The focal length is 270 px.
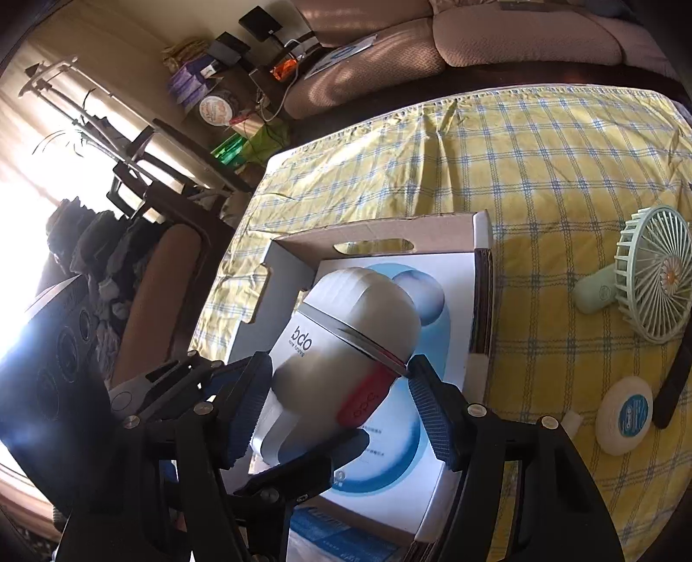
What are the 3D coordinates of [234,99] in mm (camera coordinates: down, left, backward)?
(-1106, 618, -1188)

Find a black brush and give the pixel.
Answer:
(674, 389)

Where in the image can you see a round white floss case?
(623,415)

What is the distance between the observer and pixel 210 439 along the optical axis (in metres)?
0.066

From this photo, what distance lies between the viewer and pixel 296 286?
24.8 centimetres

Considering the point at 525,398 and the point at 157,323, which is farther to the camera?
the point at 157,323

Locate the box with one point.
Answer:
(389,233)

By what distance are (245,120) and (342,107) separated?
1.845 ft

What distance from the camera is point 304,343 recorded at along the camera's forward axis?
0.393ft

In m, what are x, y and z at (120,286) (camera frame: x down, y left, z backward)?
(-0.001, 0.769, -0.697)

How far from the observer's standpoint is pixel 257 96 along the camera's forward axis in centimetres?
113.3

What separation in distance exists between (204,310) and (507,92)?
551 millimetres

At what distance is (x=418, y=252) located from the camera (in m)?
0.186

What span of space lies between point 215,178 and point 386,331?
1.443 metres

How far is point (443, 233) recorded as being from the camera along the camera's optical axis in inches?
6.13

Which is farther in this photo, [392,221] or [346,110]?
[346,110]

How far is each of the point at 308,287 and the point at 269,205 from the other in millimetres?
213

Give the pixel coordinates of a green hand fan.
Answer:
[649,285]

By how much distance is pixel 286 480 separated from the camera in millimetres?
79

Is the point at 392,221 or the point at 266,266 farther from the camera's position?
the point at 266,266

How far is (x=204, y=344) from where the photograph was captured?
35.1cm
